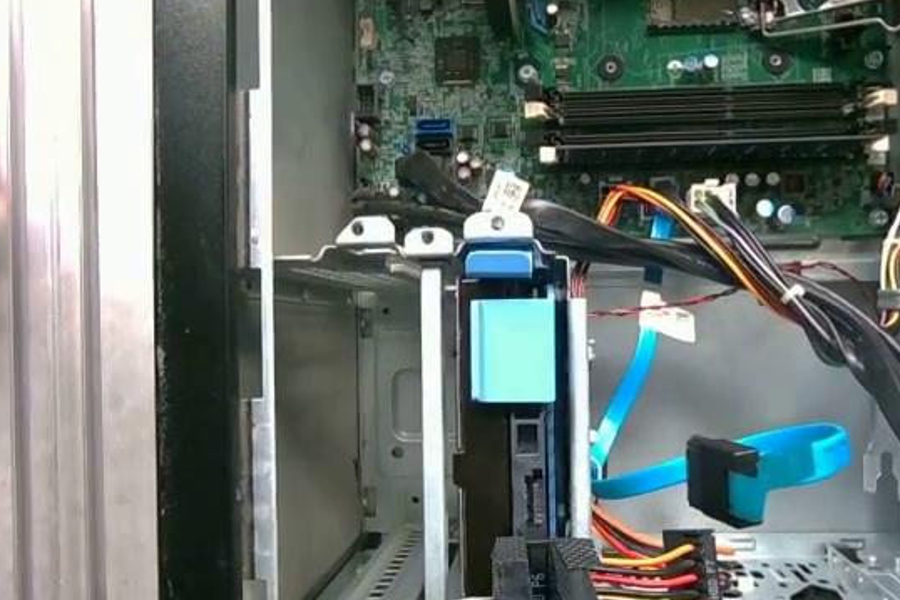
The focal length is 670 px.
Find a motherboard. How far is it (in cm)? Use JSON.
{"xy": [581, 47], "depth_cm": 30.8}
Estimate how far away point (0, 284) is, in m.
0.348
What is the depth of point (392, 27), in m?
0.314
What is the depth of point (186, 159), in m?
0.157
